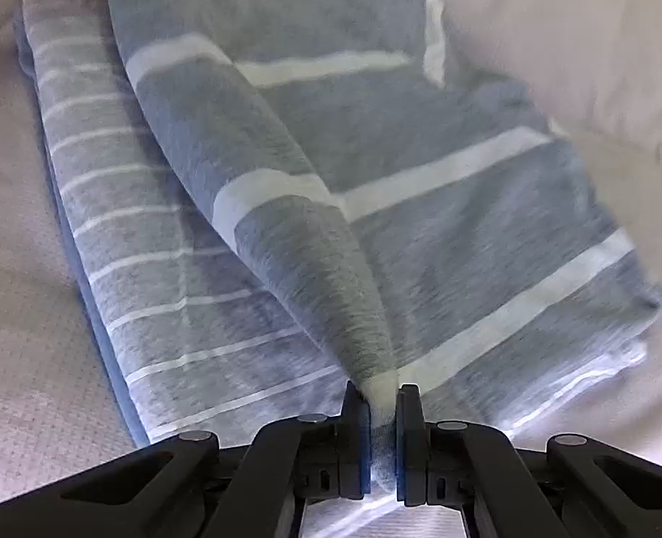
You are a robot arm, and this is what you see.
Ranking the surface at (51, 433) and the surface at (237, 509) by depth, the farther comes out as the surface at (51, 433).
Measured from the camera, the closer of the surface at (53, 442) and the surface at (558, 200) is the surface at (53, 442).
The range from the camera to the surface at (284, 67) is 0.249 meters.
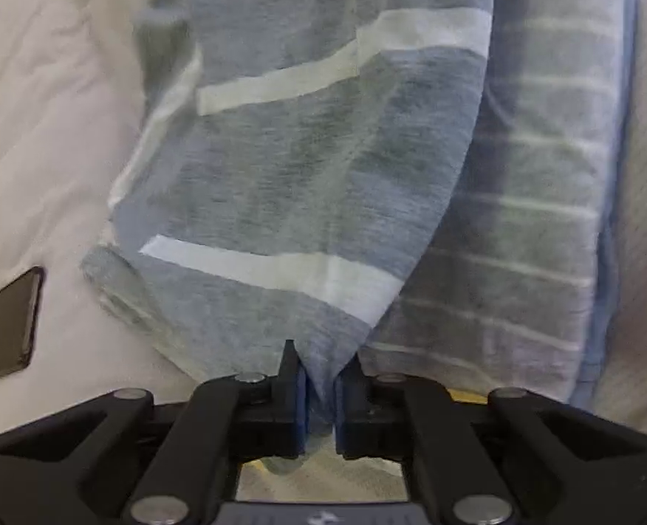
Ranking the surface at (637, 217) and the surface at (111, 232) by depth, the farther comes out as the surface at (111, 232).
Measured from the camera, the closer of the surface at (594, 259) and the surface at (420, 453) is the surface at (420, 453).
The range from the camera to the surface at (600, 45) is 0.134 meters.
